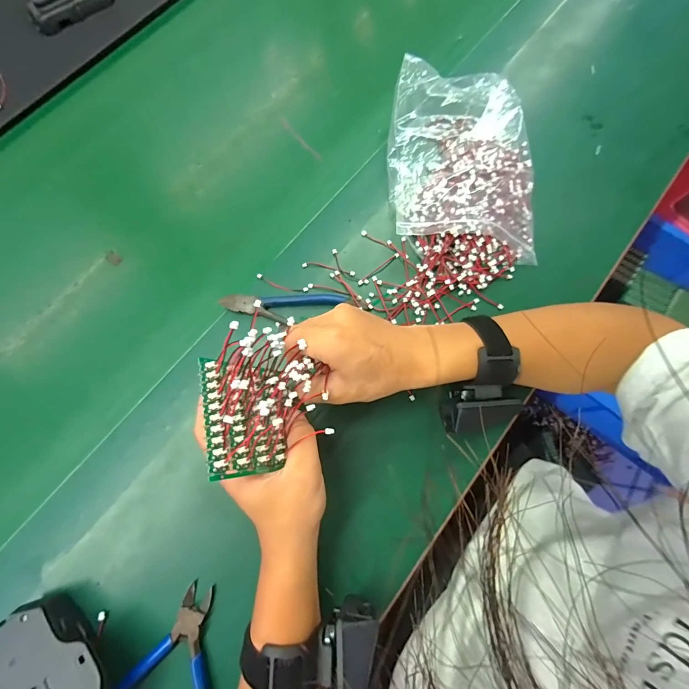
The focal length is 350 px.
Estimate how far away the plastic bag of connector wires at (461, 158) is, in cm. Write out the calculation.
Endpoints: (407, 53), (406, 236)
Physical size: about 20.4 cm
Size in the image = sqrt((407 - 406)^2 + (236 - 53)^2) = 183 px
Depth = focal length * physical size / size in the image = 350 * 20.4 / 183 = 39.0 cm
